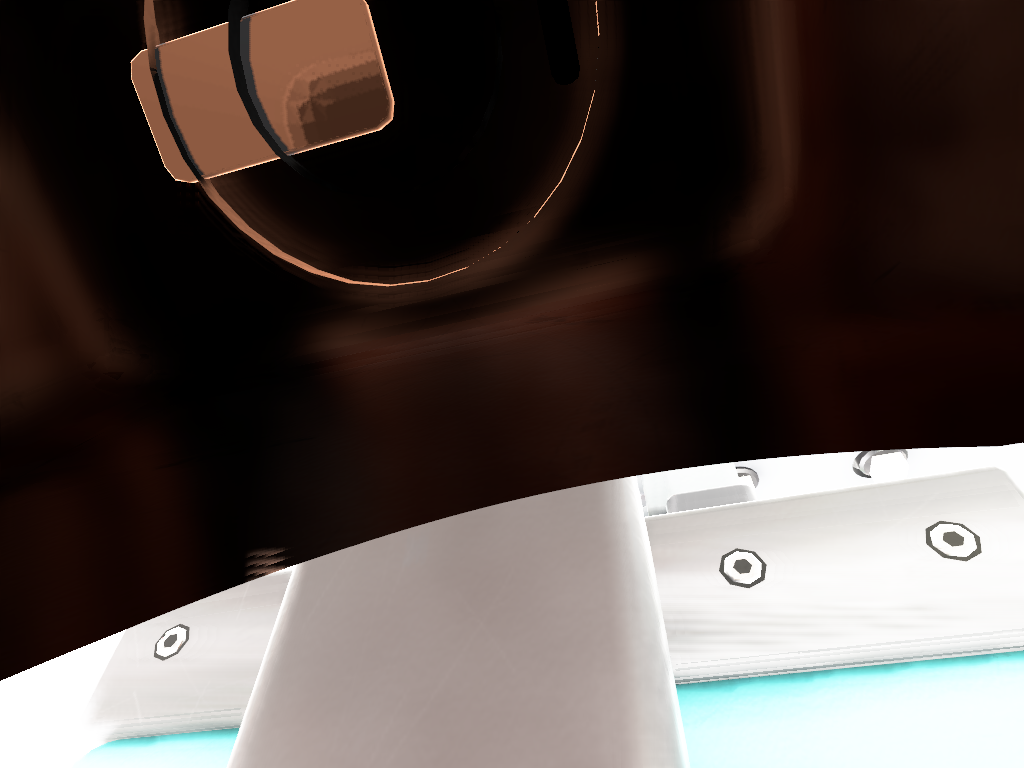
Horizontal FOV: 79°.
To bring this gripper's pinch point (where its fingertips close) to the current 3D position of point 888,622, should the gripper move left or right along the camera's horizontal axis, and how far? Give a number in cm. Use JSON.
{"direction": "right", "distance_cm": 2.7}

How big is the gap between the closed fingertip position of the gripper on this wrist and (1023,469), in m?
0.191

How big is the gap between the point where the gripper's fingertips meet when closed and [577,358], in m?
0.121

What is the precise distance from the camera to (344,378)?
0.049 metres

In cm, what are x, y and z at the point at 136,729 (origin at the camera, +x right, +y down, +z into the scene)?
(-4.3, 4.0, 7.1)

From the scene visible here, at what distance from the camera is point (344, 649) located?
1.84 inches

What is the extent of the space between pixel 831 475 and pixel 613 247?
20.2 centimetres

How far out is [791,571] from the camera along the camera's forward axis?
6.5 cm

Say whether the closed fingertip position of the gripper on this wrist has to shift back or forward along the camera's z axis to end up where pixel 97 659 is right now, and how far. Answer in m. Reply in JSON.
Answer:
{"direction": "forward", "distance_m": 0.246}

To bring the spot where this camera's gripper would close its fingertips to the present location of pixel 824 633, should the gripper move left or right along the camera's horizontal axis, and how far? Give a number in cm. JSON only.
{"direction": "right", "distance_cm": 2.2}

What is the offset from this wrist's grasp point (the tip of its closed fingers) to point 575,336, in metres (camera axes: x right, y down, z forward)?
(-0.004, 0.015, -0.114)

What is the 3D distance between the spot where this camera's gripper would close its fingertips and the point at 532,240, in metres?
0.100

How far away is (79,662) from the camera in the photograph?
40.7 centimetres

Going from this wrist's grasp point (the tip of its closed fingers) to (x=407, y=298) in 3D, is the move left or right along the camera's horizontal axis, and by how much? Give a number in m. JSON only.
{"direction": "left", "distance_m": 0.019}

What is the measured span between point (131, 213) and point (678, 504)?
7.6 centimetres

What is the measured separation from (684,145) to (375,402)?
36mm

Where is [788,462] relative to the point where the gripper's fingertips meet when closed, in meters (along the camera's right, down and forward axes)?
(0.090, 0.046, 0.061)

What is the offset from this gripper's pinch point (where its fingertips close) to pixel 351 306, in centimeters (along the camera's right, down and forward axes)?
(-2.4, 1.1, -9.6)
